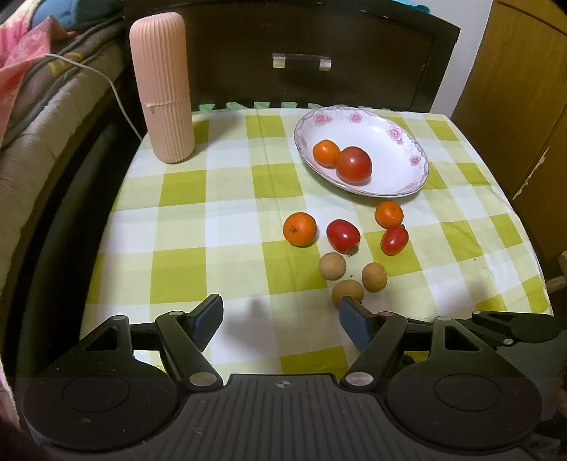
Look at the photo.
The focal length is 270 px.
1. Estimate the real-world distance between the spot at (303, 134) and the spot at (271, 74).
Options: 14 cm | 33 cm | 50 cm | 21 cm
14 cm
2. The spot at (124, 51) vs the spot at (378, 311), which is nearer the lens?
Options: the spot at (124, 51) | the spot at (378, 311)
the spot at (378, 311)
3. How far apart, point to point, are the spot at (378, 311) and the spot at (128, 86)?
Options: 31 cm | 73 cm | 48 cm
48 cm
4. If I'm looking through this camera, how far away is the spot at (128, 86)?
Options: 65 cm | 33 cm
33 cm
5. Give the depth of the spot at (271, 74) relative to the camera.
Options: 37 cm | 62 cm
37 cm
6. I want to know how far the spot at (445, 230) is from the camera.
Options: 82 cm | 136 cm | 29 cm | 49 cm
29 cm
